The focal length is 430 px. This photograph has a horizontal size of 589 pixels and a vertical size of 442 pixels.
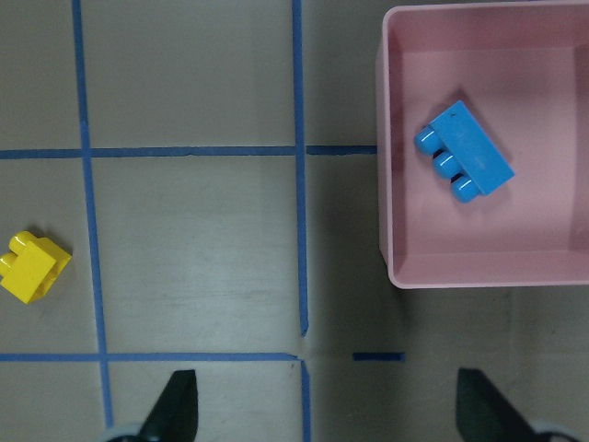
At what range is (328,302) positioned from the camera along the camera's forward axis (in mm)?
502

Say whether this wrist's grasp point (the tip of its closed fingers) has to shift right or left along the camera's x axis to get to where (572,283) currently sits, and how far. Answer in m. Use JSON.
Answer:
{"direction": "right", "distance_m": 0.235}

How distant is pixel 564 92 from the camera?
457mm

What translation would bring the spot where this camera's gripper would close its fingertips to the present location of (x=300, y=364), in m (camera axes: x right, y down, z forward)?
(-0.008, 0.113, 0.353)

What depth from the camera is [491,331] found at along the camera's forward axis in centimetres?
50.1

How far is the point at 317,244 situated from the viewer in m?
0.494

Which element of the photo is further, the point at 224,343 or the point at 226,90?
the point at 224,343

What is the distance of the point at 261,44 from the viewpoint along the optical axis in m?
0.466

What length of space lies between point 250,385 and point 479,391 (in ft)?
1.416

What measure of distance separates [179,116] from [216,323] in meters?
0.245

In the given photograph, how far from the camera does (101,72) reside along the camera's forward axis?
47.6 centimetres

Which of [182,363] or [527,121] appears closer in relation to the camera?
[527,121]

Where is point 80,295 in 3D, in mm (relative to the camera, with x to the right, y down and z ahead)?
(-260, 87, 512)

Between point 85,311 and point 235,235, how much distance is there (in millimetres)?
207

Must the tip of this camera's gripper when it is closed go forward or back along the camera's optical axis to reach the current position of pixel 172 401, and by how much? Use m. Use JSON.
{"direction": "back", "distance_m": 0.038}

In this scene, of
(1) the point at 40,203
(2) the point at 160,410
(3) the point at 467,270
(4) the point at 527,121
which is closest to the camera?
(2) the point at 160,410

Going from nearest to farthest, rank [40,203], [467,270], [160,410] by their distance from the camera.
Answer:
[160,410]
[467,270]
[40,203]

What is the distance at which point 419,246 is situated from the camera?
48.7 centimetres

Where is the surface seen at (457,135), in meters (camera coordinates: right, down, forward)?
(0.165, -0.089, 0.436)

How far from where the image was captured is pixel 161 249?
50.0 cm

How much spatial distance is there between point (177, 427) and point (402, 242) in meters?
0.398

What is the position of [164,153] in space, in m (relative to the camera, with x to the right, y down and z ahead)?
(-0.151, -0.079, 0.485)

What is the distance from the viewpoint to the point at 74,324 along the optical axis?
1.695 feet

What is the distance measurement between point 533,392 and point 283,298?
0.319 metres

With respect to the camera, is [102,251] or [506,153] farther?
[102,251]

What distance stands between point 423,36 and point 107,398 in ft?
1.805

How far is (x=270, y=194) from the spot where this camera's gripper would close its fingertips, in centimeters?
34.2
